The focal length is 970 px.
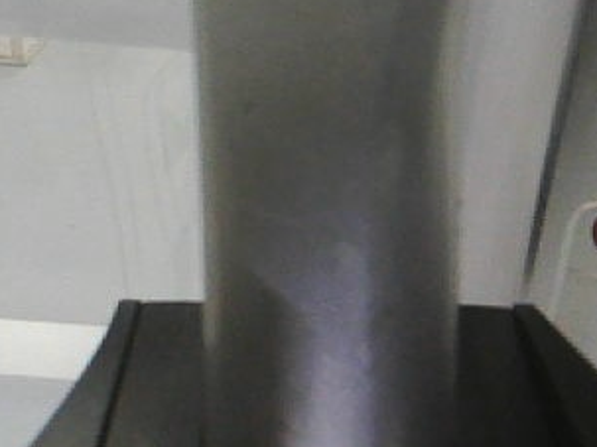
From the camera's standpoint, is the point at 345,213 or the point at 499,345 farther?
the point at 499,345

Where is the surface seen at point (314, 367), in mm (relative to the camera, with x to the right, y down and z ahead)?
(1, 12, 84)

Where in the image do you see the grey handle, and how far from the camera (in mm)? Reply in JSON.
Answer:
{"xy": [328, 69], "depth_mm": 71}

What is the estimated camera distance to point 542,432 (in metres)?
0.091

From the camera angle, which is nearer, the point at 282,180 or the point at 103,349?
the point at 282,180

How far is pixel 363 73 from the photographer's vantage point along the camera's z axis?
7.1 centimetres

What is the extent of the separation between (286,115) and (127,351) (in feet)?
0.121

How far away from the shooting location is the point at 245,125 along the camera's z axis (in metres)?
0.076

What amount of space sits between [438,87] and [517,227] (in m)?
0.147

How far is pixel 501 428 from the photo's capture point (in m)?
0.092

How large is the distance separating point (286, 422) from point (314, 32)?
0.036 metres

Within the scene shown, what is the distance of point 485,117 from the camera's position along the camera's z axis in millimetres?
197

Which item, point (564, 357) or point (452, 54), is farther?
point (564, 357)

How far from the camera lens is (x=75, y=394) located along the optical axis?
0.094 meters

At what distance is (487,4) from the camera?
6.83 inches

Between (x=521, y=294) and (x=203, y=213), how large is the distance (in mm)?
151

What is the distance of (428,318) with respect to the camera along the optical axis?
84 millimetres

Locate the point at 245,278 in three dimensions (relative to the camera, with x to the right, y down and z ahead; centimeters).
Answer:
(-0.5, 0.5, 8.3)
